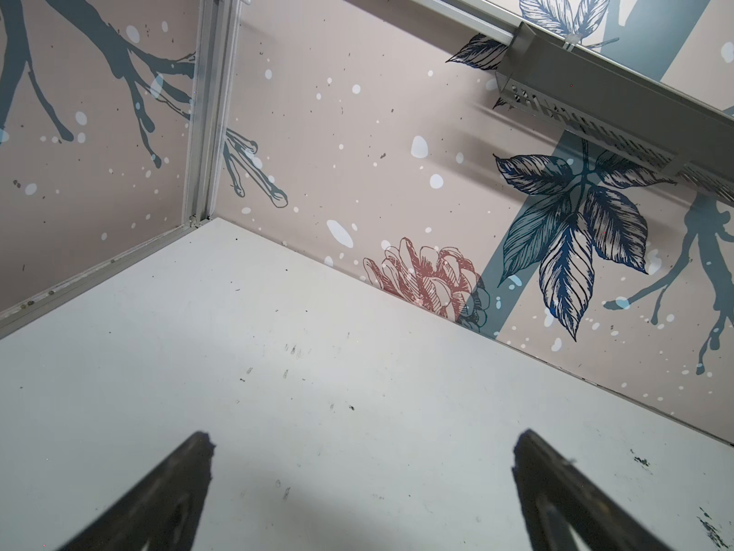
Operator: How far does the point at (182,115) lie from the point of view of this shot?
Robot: 48.4 cm
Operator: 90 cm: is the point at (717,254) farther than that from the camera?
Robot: no
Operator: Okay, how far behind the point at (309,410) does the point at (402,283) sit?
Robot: 29.0 cm
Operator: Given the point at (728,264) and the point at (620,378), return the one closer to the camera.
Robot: the point at (728,264)
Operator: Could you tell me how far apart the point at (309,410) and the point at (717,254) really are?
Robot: 69.3 cm
